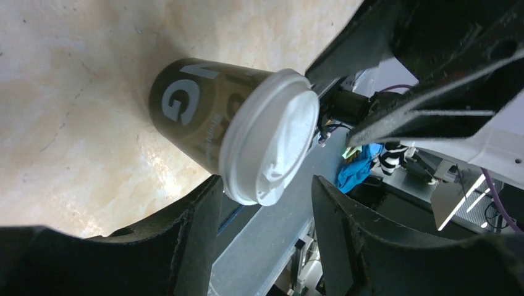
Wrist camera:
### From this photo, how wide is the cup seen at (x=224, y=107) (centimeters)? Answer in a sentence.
The real-world width of the cup seen at (x=224, y=107) is close to 7.8 cm.

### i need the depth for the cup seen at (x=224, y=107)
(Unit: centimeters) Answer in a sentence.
The distance from the camera to the cup seen at (x=224, y=107) is 15.2 cm.

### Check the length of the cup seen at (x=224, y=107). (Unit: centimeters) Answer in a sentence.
End to end, the cup seen at (x=224, y=107) spans about 11.4 cm.

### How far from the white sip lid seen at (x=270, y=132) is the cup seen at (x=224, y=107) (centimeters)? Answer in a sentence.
In the real scene, the cup seen at (x=224, y=107) and the white sip lid seen at (x=270, y=132) are separated by 3.2 cm, point to point.

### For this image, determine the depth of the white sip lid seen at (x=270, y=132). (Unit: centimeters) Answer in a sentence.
The image puts the white sip lid seen at (x=270, y=132) at a depth of 14.0 cm.

